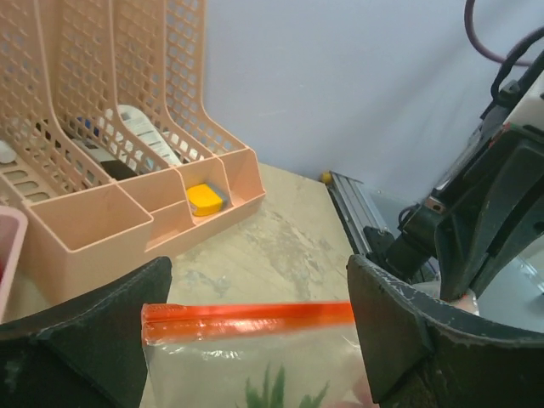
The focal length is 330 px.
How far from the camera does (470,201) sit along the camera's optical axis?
24.8cm

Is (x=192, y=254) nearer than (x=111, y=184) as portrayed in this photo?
No

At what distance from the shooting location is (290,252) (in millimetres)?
519

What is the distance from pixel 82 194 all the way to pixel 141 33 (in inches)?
11.41

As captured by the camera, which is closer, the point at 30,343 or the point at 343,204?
the point at 30,343

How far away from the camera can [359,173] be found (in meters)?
0.822

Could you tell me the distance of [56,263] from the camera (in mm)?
270

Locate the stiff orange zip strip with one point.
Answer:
(246, 313)

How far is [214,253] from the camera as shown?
17.64 inches

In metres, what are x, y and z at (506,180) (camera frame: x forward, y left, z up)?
(0.215, -0.151, 0.017)

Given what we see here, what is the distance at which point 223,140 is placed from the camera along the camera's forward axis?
0.552 m

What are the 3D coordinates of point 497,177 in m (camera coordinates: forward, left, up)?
(0.218, -0.147, 0.020)

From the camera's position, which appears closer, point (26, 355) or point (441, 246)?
point (26, 355)

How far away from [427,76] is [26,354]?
0.782 meters

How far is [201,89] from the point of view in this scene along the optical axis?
1.792 feet

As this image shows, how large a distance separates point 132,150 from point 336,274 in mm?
352

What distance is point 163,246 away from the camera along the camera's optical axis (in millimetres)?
371

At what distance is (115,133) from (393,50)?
1.751 feet
